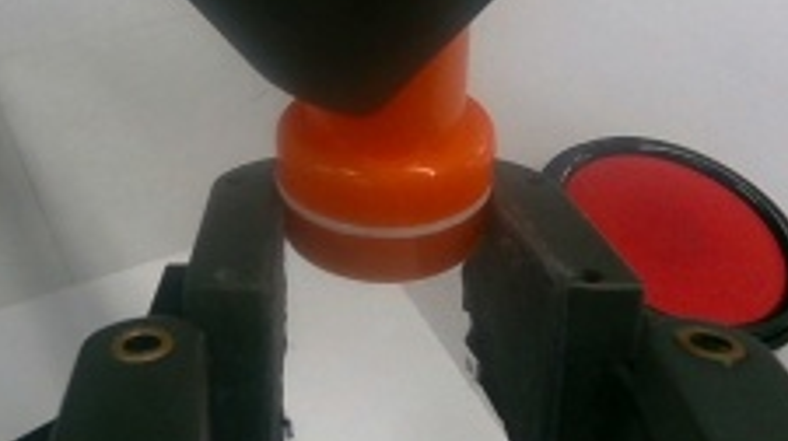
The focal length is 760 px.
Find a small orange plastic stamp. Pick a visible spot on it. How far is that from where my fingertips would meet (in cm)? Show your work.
Where the fingertips would meet: at (370, 225), depth ≈ 11.2 cm
Small orange plastic stamp: at (379, 173), depth ≈ 7.8 cm
Forward = object depth − fingertip depth = 7.8 − 11.2 = -3.4 cm
Right of the fingertips ≈ -0.2 cm
Down from the fingertips ≈ -0.7 cm
Straight-line distance = √(forward² + right² + down²) = √((-3.4)² + (-0.2)² + (-0.7)²) = 3.5 cm
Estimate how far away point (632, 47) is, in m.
0.27
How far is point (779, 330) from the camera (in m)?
0.17
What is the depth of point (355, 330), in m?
0.17
